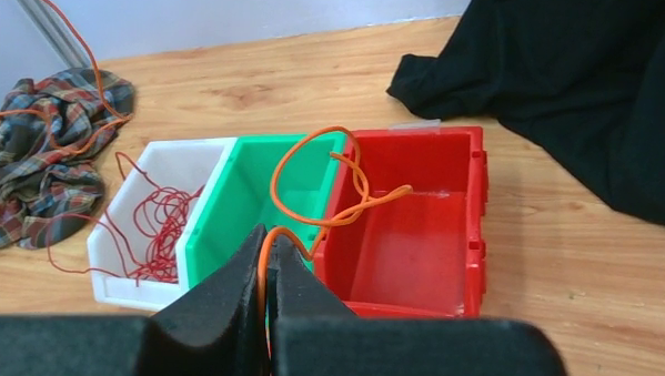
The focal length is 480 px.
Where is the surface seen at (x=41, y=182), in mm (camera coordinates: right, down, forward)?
(-391, -7, 607)

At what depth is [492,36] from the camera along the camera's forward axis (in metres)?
0.483

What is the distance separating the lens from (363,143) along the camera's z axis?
0.449 metres

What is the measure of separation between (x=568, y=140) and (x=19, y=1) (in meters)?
0.918

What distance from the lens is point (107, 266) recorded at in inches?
18.05

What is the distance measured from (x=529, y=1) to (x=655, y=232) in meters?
0.226

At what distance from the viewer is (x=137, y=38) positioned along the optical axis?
86.0 centimetres

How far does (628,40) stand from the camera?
0.428m

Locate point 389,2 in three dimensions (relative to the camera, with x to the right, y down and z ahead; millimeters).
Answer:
(80, -267, 689)

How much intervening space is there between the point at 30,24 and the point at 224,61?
1.332ft

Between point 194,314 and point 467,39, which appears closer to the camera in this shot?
point 194,314

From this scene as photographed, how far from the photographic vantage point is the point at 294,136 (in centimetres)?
47.2

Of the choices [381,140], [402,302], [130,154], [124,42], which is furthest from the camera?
[124,42]

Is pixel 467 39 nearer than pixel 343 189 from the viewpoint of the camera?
No

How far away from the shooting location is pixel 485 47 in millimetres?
485

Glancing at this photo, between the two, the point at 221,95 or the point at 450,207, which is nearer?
the point at 450,207

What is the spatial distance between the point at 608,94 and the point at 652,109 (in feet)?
0.279

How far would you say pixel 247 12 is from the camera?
0.759 m

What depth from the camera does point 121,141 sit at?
2.303ft

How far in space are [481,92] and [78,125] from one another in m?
0.546

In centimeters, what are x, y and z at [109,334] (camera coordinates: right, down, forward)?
(-1.5, 1.0, 3.2)

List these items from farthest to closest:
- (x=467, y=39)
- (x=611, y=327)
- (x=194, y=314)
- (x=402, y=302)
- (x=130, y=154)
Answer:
(x=130, y=154) → (x=467, y=39) → (x=402, y=302) → (x=611, y=327) → (x=194, y=314)

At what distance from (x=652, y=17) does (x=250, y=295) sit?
0.456 meters
